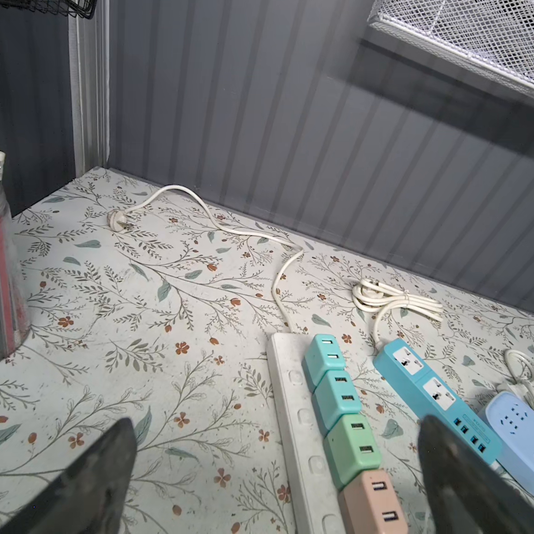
Sliding the light-blue cube socket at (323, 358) over to the white power strip would move it in the image in this vertical direction: down.
The correct sideways move for the gripper to avoid the white power strip is to the left.
The correct sideways move for the gripper to avoid the light-blue cube socket is to the left.
